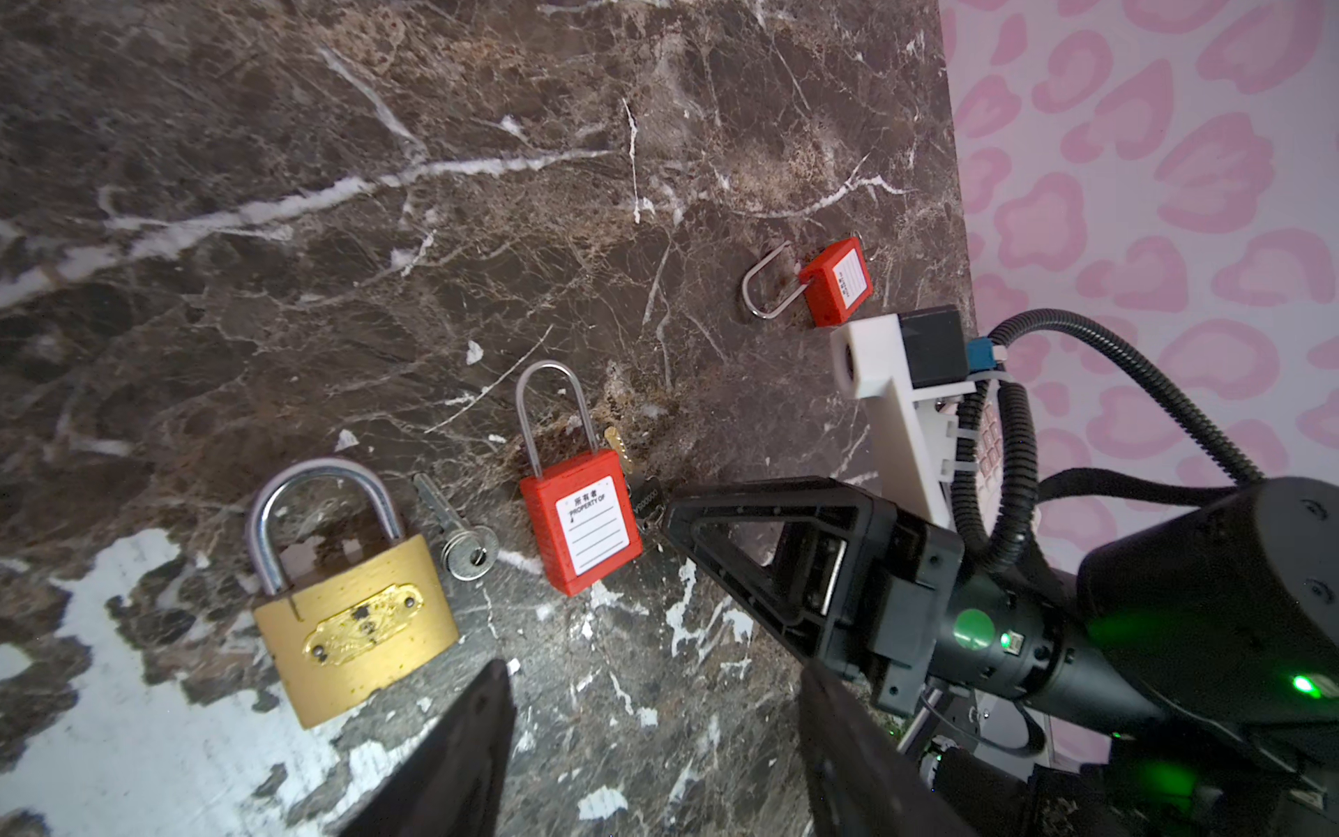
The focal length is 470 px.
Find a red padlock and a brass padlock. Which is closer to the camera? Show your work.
Red padlock: at (579, 503), depth: about 18.8 cm
Brass padlock: at (351, 632), depth: about 14.4 cm
Comparison: 14.4 < 18.8
Closer: brass padlock
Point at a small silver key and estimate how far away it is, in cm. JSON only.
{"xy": [467, 559], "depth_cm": 18.0}
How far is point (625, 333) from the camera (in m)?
0.227
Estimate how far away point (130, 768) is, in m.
0.128
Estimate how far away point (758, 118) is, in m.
0.286
